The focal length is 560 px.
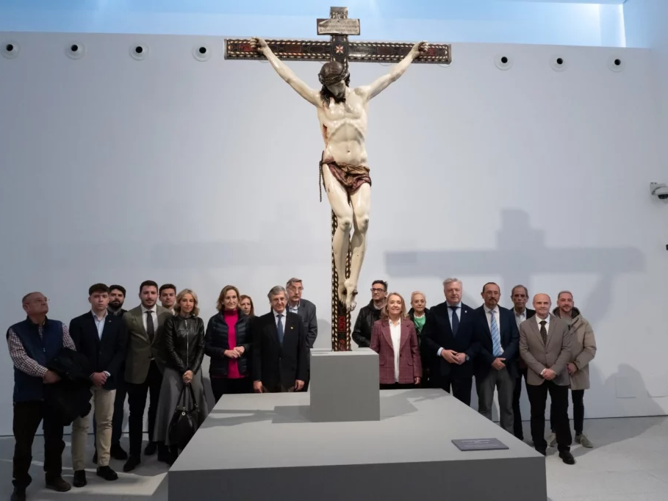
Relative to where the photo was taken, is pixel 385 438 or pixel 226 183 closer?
pixel 385 438

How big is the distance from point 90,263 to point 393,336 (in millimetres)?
3253

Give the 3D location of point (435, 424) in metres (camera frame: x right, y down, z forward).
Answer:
(0.57, 0.99, 3.18)

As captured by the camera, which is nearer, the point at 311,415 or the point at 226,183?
the point at 311,415

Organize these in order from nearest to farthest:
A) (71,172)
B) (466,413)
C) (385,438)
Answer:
(385,438) → (466,413) → (71,172)

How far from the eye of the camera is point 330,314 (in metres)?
5.88

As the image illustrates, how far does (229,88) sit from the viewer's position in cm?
607

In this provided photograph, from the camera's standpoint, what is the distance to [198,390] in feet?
14.4

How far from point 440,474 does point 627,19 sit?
21.5 feet

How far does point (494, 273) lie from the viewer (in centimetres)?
603

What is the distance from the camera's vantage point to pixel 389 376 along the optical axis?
4.45m

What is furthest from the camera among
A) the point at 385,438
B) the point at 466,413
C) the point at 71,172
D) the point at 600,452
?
the point at 71,172

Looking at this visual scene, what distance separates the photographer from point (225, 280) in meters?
5.79

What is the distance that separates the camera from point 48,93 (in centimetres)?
587

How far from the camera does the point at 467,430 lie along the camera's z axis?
9.98ft

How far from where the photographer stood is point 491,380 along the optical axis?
182 inches

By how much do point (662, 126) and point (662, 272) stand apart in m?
1.62

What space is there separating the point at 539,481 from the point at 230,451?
1440 mm

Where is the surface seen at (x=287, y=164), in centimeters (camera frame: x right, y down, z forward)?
(-49, -92, 600)

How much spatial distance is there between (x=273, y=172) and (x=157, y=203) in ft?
4.10

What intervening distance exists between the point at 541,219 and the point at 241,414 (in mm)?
4116

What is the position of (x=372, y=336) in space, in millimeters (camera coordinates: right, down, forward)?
(304, 682, 4485)

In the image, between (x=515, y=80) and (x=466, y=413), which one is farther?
(x=515, y=80)
